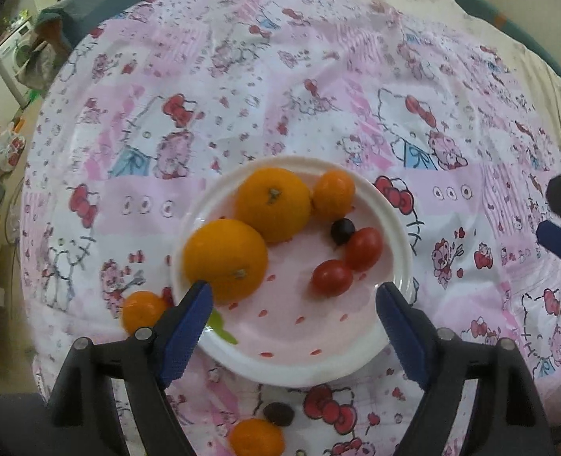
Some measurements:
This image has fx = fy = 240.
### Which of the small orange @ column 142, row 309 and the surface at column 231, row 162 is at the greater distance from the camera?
The surface at column 231, row 162.

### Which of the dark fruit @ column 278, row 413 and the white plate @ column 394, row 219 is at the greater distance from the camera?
The white plate.

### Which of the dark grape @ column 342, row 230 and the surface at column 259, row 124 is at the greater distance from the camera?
The surface at column 259, row 124.

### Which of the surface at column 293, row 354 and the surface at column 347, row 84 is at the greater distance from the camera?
The surface at column 347, row 84.

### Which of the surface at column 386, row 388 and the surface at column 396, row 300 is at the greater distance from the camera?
The surface at column 386, row 388.

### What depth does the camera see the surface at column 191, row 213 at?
204 mm.

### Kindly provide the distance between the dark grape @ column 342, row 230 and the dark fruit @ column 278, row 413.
168 mm.

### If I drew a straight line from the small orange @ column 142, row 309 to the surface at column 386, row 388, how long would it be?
213 mm.

